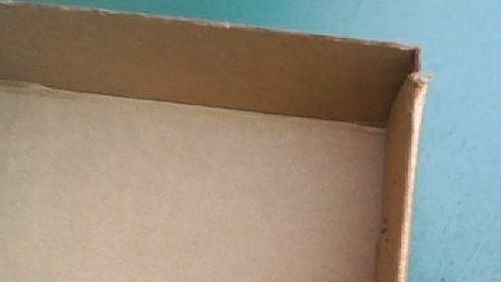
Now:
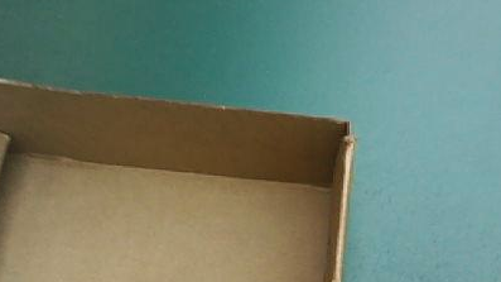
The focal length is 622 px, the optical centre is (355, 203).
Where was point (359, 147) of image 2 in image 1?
[424, 69]
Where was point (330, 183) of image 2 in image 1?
[385, 123]
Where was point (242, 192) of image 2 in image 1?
[269, 134]
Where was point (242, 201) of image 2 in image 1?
[269, 146]
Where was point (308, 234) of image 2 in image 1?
[355, 192]
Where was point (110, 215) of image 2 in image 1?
[99, 164]
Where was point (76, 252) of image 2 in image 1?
[59, 213]
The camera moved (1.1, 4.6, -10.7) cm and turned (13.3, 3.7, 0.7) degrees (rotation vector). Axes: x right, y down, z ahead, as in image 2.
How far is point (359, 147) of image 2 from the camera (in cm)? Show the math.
Same point in image 1: (424, 69)
Lens distortion: small
Without the rotation = (424, 69) rotated by (-13.3, -3.7, -0.7) degrees = (382, 215)
Shift in y = 215 − 147 = 68 px
Pixels from centre = 215 − 203 = 12 px
Depth = (focal length × move down − pixels from centre × move ahead) / shift = (622 × 4.6 − 12 × (-10.7)) / 68 = (2861.2 − (-128.4)) / 68 = 2989.6 / 68 = 44.0 cm
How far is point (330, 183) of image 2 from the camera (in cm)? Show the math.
Same point in image 1: (385, 123)
Lens distortion: small
Without the rotation = (385, 123) rotated by (-13.3, -3.7, -0.7) degrees = (345, 268)
Shift in y = 268 − 183 = 85 px
Pixels from centre = 268 − 203 = 65 px
Depth = (focal length × move down − pixels from centre × move ahead) / shift = (622 × 4.6 − 65 × (-10.7)) / 85 = (2861.2 − (-695.5)) / 85 = 3556.7 / 85 = 41.8 cm
